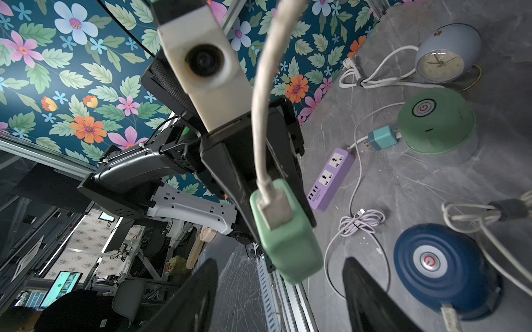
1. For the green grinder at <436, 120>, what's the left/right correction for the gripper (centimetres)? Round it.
It comes to 22 centimetres to the right.
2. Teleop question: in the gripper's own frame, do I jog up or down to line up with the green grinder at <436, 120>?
The gripper should go up.
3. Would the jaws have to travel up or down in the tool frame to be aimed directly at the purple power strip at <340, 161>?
It's down.
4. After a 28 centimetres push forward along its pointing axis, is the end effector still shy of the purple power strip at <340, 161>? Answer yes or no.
Yes.
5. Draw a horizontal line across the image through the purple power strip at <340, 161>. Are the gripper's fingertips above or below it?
In the image, the gripper's fingertips are below the purple power strip at <340, 161>.
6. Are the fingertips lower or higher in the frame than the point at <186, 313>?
In the frame, the fingertips appear higher than the point at <186, 313>.
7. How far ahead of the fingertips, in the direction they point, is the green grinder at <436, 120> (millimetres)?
Something like 191 millimetres.
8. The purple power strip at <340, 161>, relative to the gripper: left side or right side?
I'd say right.
